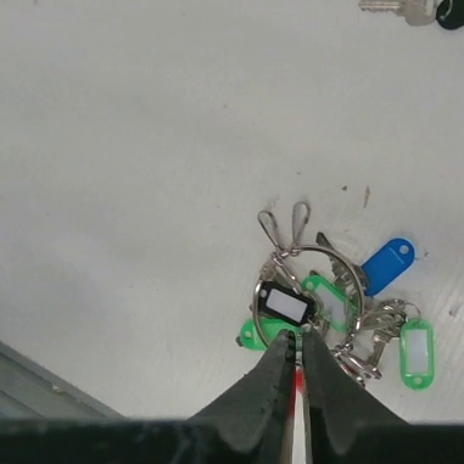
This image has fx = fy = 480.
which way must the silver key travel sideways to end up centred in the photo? left
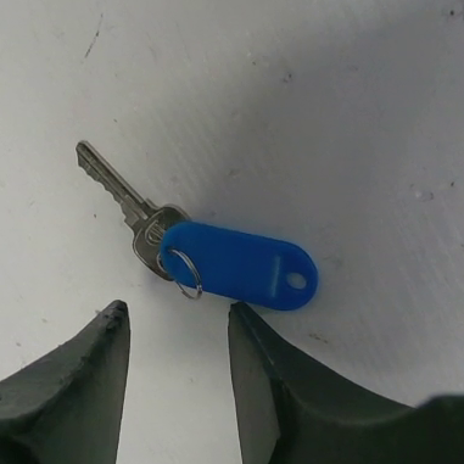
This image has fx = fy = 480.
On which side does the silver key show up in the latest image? left
